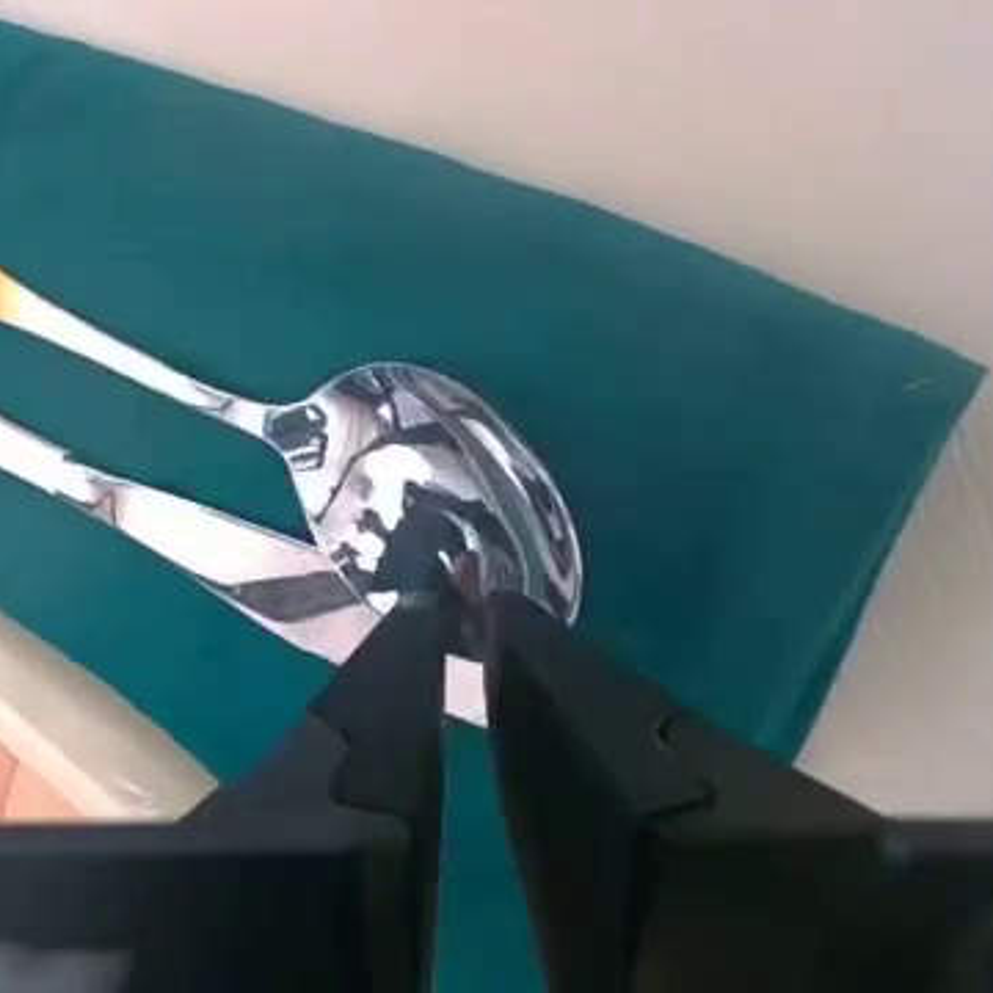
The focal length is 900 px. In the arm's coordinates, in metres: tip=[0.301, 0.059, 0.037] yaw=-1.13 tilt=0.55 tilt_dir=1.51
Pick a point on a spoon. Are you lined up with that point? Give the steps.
Spoon: pixel (428, 497)
Spot straight below the gripper: (529, 595)
Gap right in the image ~ -0.018 m
Gap up in the image ~ 0.014 m
Image right, in the arm's axes = (cos(yaw), sin(yaw)) = (cos(-1.13), sin(-1.13)) = (0.427, -0.904)
Image up, in the arm's axes = (-sin(yaw), cos(yaw)) = (0.904, 0.427)
Move = gap right * image right + gap up * image up = -0.018 * (0.427, -0.904) + 0.014 * (0.904, 0.427) = (0.005, 0.022) m
Goal = tip + move = (0.301, 0.059) + (0.005, 0.022) = (0.306, 0.081) m
Distance to move = sqrt(0.005**2 + 0.022**2) = 0.023 m
Lined up (within 0.02 m)? 0.023 >= 0.02, so no
